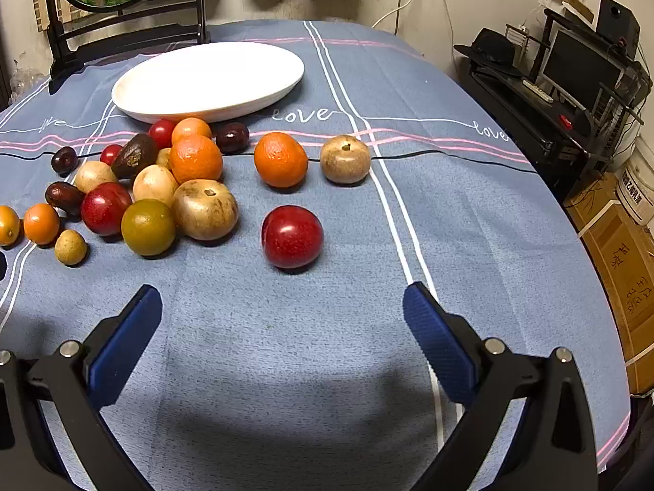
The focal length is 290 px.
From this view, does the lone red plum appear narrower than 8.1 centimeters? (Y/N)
Y.
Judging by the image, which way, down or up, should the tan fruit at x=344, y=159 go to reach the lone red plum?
Down.
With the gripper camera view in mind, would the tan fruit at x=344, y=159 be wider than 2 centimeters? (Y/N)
Y.
